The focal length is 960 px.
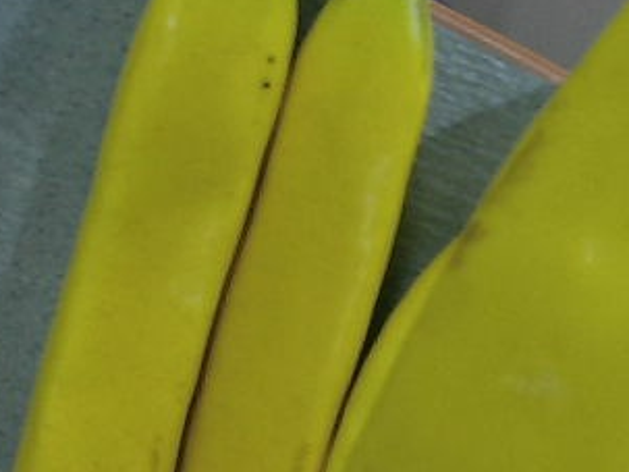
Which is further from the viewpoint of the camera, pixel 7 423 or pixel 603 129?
pixel 7 423

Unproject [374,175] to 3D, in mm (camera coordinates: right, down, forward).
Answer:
(14, -14, 218)

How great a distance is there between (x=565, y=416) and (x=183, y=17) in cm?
12.1

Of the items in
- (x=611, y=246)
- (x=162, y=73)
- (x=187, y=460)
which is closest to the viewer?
(x=611, y=246)

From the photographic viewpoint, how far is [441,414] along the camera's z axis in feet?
0.409

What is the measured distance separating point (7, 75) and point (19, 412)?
0.078 metres

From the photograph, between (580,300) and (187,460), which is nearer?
(580,300)

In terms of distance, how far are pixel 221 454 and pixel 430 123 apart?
0.097 metres

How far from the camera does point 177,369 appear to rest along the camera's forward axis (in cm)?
21.6

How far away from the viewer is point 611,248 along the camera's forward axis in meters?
0.120

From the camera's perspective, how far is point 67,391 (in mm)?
212

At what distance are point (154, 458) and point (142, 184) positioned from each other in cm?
6.1

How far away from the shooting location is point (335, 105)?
213 mm

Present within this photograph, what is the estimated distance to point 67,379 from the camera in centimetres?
21.1

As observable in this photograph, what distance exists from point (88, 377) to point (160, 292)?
24 mm

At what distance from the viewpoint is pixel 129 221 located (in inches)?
8.19

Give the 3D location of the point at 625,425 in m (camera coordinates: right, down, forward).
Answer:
(0.039, 0.023, 0.121)

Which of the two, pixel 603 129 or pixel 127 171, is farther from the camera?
pixel 127 171

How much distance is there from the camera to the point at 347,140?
0.215m

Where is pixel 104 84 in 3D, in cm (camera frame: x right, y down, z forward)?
(-4.9, -3.5, 22.2)

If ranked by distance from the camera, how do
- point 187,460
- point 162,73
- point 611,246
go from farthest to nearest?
point 187,460, point 162,73, point 611,246

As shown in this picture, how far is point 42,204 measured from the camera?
22.4 centimetres
